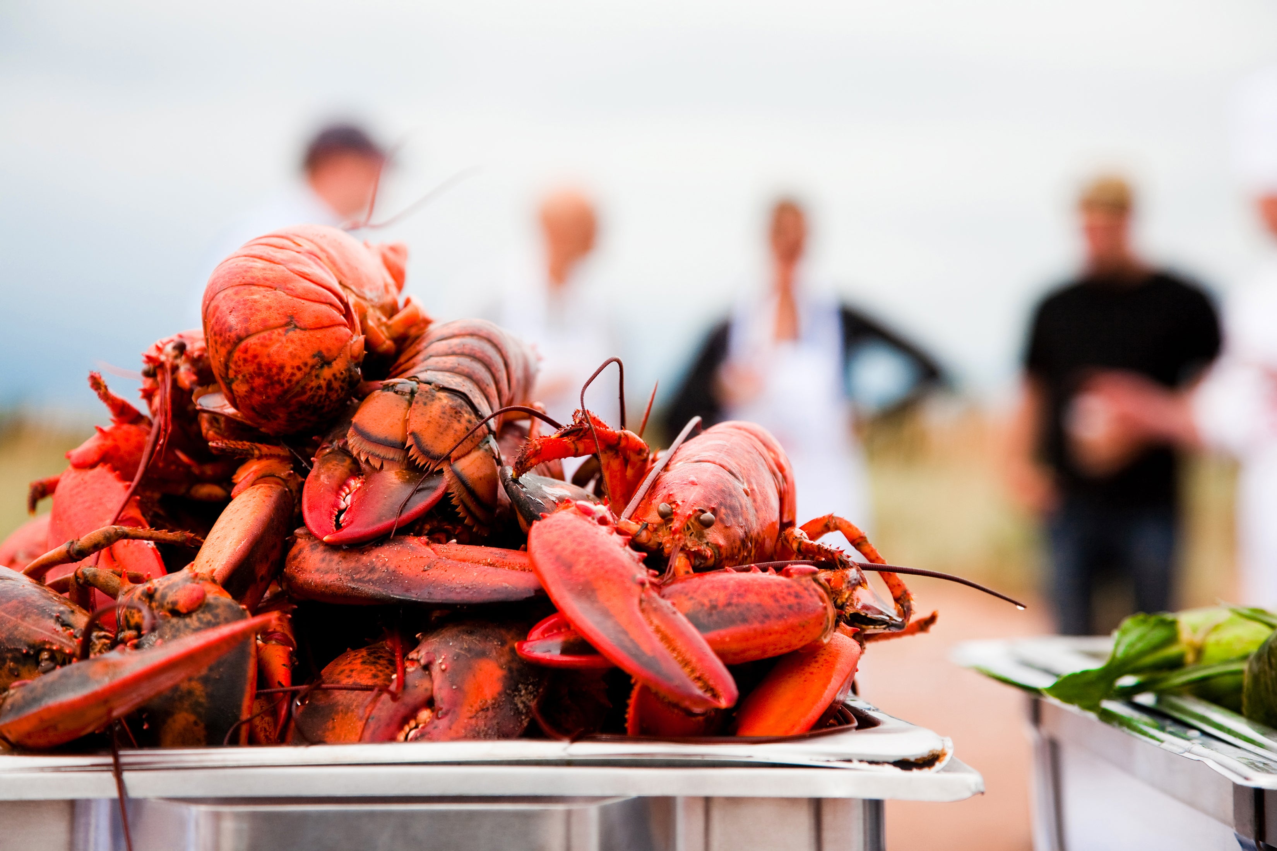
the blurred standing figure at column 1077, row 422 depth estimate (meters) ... 3.74
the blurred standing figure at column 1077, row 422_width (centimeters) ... 46
